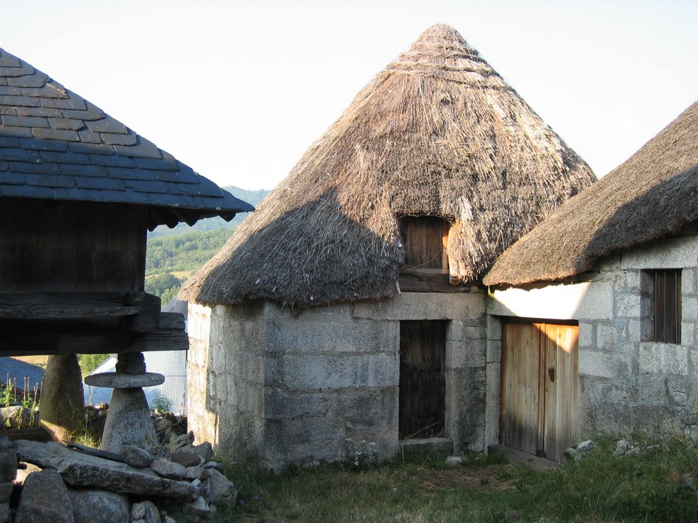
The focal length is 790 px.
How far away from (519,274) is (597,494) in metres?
2.79

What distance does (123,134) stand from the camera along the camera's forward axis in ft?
20.5

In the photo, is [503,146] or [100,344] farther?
[503,146]

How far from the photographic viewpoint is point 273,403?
27.2 feet

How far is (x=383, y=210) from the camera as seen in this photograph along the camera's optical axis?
29.0 ft

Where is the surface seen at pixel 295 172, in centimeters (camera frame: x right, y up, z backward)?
(-70, 117, -1032)

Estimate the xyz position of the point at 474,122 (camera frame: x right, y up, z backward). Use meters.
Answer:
(1.63, 1.80, -10.22)

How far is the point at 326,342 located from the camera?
27.9 ft

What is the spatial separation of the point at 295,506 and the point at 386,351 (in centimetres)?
230

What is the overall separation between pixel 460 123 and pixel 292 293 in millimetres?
3571

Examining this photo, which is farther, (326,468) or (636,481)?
(326,468)

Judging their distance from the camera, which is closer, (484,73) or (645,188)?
(645,188)

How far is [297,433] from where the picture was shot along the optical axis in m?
8.34

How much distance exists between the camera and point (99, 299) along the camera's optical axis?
6082 mm

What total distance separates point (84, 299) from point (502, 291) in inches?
191

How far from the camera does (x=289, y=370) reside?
27.4ft

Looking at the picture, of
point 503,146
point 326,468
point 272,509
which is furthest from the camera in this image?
point 503,146

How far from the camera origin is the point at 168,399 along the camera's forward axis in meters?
17.8

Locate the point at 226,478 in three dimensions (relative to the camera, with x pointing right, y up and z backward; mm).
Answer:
(-1082, -1920, -6945)

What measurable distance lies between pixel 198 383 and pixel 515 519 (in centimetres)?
592

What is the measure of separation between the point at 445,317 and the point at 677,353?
9.78 ft

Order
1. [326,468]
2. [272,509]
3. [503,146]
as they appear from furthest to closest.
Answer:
[503,146], [326,468], [272,509]

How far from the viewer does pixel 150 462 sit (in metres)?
6.07
